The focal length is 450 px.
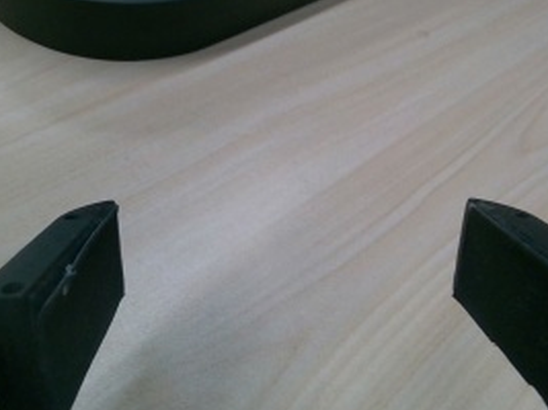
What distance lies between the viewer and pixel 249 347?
142 mm

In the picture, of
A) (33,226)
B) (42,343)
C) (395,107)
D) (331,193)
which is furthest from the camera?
(395,107)

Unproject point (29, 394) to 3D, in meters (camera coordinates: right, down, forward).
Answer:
(-0.037, 0.029, 0.065)

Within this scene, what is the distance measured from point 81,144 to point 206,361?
94 millimetres

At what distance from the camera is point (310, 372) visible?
0.142m

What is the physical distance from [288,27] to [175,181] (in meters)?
0.109

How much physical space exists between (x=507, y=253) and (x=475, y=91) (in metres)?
0.169

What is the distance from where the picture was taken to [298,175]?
0.591 feet

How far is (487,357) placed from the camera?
0.156 m

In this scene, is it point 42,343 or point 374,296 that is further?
point 374,296

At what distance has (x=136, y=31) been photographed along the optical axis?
0.180 metres

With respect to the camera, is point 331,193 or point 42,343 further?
point 331,193

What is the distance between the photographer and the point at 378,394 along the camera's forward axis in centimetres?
14.3

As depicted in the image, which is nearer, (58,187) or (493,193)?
(58,187)

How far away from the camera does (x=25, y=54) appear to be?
183 millimetres

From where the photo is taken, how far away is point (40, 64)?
0.598 feet

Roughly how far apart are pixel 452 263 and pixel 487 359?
1.39 inches

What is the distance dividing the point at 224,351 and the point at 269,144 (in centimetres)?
8.5

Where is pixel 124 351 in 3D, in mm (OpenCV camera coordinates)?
(-46, 45, 134)

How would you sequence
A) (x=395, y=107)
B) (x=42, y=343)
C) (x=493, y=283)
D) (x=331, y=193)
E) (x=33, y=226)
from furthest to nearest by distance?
(x=395, y=107)
(x=331, y=193)
(x=33, y=226)
(x=493, y=283)
(x=42, y=343)

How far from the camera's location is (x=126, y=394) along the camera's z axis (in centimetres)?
12.8

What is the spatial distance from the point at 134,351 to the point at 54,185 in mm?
67

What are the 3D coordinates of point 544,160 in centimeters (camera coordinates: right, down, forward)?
(12.4, -2.0, 21.1)
